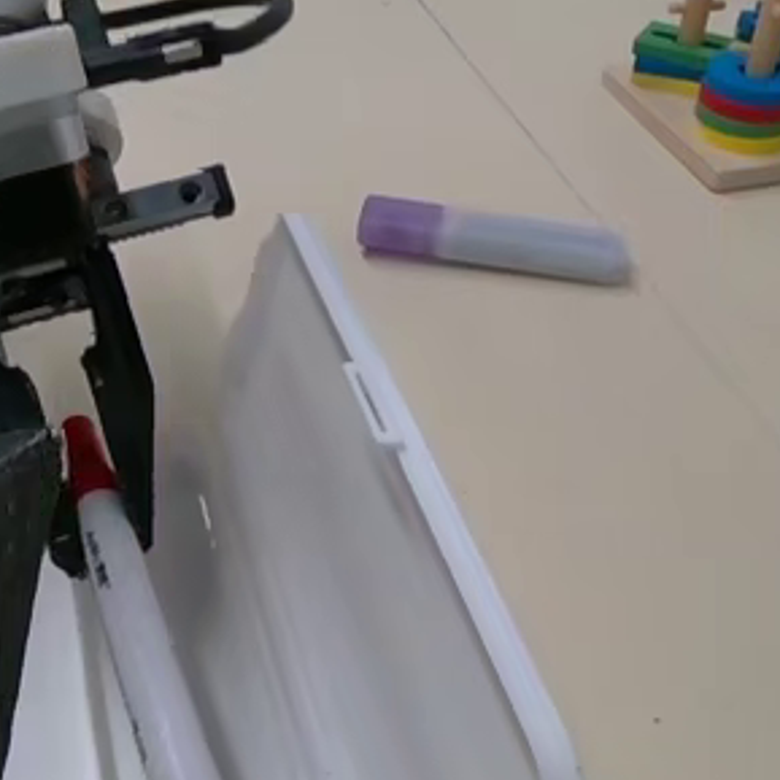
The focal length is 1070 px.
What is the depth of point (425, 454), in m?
0.214
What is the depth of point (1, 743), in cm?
8.5
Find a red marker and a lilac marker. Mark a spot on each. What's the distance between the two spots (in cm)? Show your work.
Red marker: at (184, 775), depth ≈ 20.8 cm
Lilac marker: at (406, 228), depth ≈ 44.9 cm
Difference in the image plane ≈ 14.7 cm
Depth difference = 44.9 - 20.8 = 24.1 cm
Distance = √(difference in the image plane² + depth difference²) = √(14.7² + 24.1²) = 28.2 cm
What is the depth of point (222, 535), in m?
0.328
